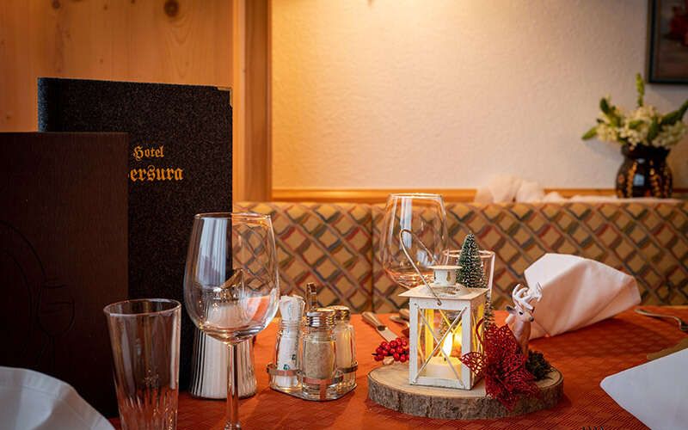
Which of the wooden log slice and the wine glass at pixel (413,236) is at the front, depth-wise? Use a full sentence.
Checking the wooden log slice against the wine glass at pixel (413,236), the one with less depth is the wooden log slice.

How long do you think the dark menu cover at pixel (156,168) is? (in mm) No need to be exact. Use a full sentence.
The estimate for the length of the dark menu cover at pixel (156,168) is 315 mm.

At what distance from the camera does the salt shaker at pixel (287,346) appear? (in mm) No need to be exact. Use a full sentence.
The salt shaker at pixel (287,346) sits 1132 mm from the camera.

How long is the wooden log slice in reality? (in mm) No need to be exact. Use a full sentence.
Along its longest axis, the wooden log slice measures 185 mm.

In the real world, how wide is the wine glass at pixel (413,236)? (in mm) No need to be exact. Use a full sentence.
The true width of the wine glass at pixel (413,236) is 73 mm.

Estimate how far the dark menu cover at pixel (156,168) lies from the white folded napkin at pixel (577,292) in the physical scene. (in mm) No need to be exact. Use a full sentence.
From the white folded napkin at pixel (577,292) to the dark menu cover at pixel (156,168) it is 615 mm.

